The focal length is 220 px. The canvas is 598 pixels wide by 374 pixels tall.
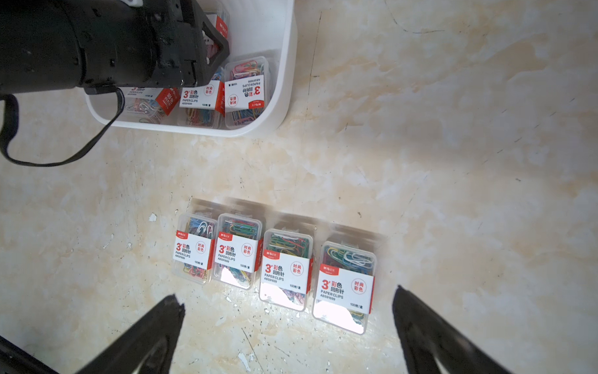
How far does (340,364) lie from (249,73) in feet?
1.008

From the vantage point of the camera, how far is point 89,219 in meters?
0.325

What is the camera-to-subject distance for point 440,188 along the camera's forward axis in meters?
0.216

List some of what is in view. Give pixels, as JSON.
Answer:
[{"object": "box", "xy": [285, 76]}]

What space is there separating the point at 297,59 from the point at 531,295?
303 millimetres

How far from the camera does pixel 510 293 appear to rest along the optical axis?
0.662ft

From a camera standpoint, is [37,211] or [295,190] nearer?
[295,190]

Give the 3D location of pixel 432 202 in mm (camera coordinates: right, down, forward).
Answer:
(126, 13, 217)

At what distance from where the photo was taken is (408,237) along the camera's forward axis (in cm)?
22.1

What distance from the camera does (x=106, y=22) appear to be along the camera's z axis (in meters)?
0.148

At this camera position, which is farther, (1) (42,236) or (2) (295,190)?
(1) (42,236)

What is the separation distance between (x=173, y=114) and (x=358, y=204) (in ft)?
0.763

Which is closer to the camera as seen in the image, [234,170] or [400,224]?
[400,224]

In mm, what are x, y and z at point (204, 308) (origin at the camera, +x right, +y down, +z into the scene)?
(-120, 143, 275)

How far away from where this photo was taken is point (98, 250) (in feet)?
1.048

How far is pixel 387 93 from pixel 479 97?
8.0 cm

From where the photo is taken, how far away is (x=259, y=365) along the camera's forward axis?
0.841 feet

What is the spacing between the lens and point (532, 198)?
19.9cm
